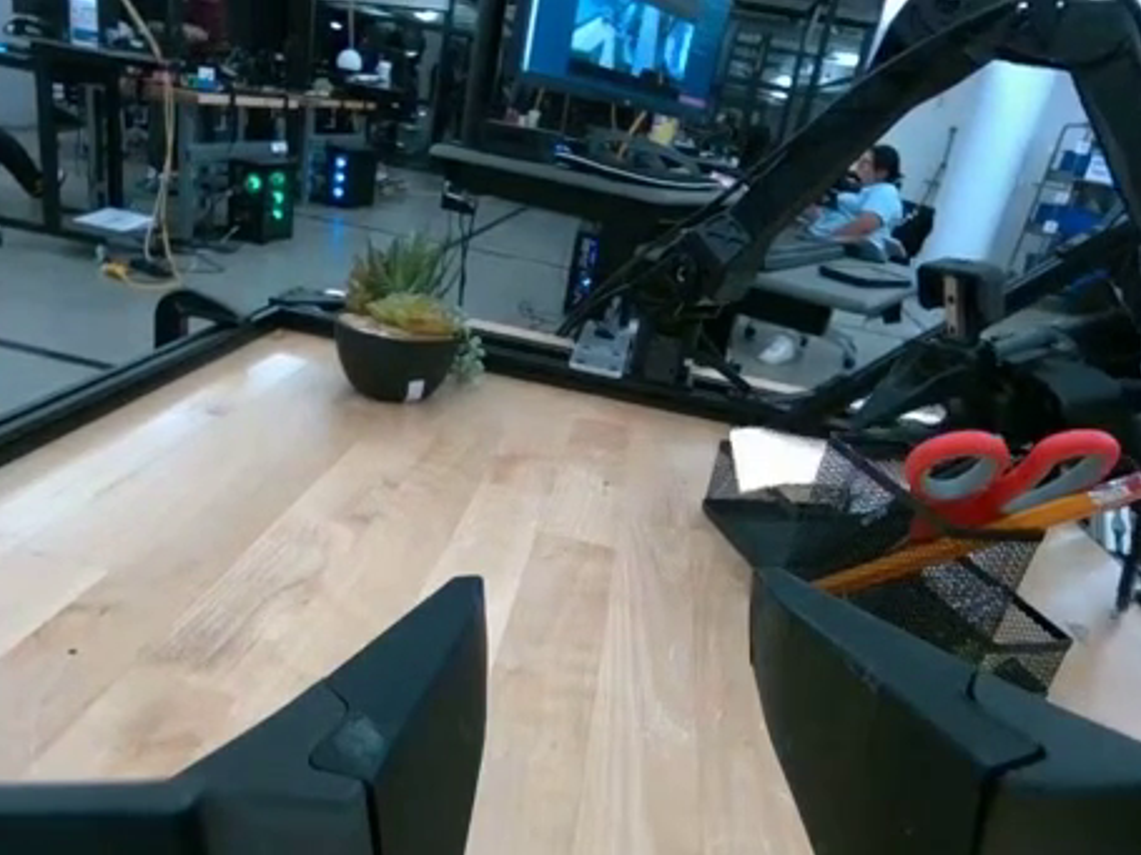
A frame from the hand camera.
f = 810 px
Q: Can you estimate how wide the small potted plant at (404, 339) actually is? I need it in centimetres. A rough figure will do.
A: 9
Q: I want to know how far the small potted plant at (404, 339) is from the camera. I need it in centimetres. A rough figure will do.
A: 61
